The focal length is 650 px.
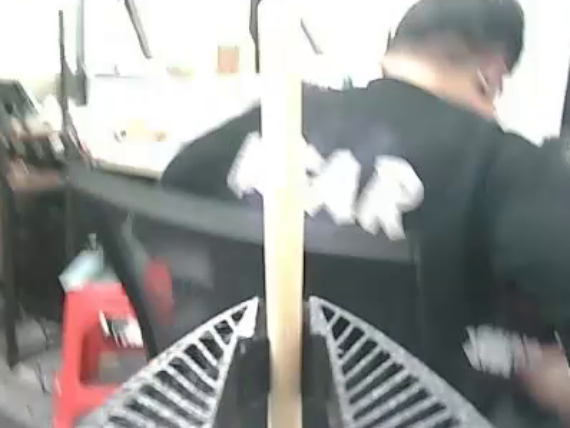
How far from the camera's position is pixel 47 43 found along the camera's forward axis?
2678 millimetres

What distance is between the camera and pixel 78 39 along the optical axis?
272.5 cm

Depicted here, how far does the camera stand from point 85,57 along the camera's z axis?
2.666 metres

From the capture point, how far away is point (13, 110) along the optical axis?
2175 mm

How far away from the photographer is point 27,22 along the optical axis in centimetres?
262.9

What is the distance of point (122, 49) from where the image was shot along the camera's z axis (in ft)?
8.371

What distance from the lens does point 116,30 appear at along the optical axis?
8.469ft

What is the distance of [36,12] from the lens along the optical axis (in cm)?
264.6

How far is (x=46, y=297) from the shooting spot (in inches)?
88.14
